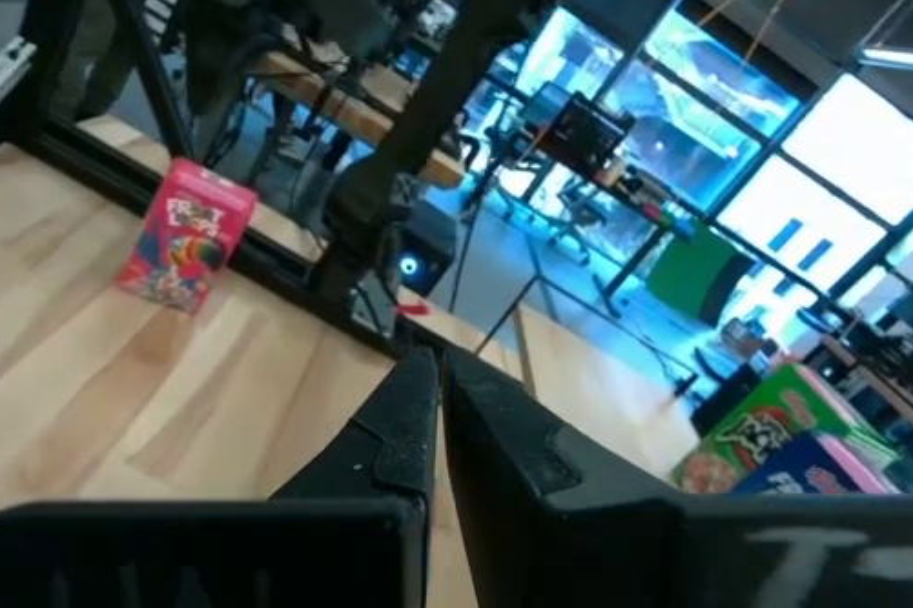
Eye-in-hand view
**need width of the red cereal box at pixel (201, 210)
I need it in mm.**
~72 mm

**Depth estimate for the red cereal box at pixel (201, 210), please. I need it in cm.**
~49 cm

